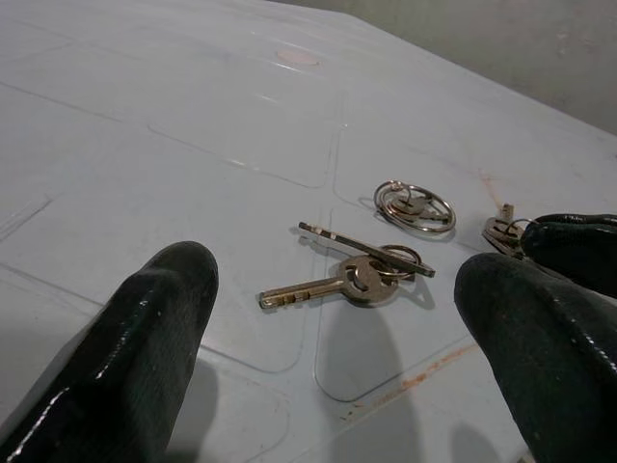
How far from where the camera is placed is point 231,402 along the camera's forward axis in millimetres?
108

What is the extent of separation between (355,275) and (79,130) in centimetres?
16.2

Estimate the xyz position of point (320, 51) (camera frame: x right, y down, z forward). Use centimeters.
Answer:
(0.8, -22.4, 49.5)

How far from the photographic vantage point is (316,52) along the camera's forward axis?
0.484 meters

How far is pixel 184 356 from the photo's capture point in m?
0.082

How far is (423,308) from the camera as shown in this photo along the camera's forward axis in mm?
157

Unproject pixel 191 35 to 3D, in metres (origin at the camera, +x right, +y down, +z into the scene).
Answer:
(-0.129, -0.205, 0.413)

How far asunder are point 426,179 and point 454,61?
0.761 metres

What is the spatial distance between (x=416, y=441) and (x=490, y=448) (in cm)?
2.4

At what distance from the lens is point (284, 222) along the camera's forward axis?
0.180 m

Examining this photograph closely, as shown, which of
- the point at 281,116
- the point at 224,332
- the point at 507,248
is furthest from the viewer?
the point at 281,116

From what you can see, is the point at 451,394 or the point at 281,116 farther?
the point at 281,116

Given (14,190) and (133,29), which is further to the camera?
(133,29)

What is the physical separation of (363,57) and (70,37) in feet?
1.180

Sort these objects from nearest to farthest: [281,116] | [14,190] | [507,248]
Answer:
[14,190], [507,248], [281,116]

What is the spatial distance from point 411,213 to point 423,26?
0.858 metres

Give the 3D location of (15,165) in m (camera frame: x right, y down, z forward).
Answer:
(-0.128, -0.028, 0.169)

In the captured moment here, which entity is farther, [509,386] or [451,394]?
[451,394]

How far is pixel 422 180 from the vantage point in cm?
25.0

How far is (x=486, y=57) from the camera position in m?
0.868

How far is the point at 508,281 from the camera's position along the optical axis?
0.267ft

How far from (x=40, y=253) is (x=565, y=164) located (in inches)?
15.65

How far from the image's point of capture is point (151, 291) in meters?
0.071
